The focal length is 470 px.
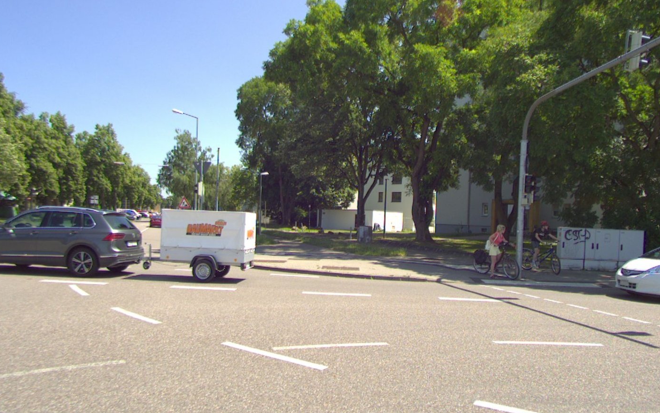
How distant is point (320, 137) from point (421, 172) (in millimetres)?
10059

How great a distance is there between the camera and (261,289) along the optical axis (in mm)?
10104

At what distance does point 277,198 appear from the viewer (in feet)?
220

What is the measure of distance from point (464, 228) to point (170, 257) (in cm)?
4214

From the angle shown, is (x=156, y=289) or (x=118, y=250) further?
(x=118, y=250)

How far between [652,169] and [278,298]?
1554 centimetres

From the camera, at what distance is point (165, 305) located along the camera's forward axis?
7.67 metres

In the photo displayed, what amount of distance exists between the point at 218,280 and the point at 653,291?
32.9 ft

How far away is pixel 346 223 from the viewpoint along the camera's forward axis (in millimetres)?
61830

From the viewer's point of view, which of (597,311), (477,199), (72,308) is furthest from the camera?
(477,199)

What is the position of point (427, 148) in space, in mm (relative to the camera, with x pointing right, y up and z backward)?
(6008, 3410, -29102)

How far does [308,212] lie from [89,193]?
32578 mm

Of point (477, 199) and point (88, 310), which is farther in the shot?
point (477, 199)

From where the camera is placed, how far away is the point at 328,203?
69.5 m

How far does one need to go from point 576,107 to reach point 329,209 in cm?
4889

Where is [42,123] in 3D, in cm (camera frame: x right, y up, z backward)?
(-3798, 1050, -6182)

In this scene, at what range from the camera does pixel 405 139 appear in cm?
2892

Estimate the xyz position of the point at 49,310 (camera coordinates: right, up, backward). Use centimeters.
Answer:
(-420, -150, -690)

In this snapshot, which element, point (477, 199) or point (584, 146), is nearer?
point (584, 146)

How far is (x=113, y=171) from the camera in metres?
73.0

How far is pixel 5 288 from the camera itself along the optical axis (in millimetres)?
8815

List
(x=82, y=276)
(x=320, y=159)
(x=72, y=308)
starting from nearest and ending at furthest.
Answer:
(x=72, y=308) < (x=82, y=276) < (x=320, y=159)

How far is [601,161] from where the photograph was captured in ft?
58.1
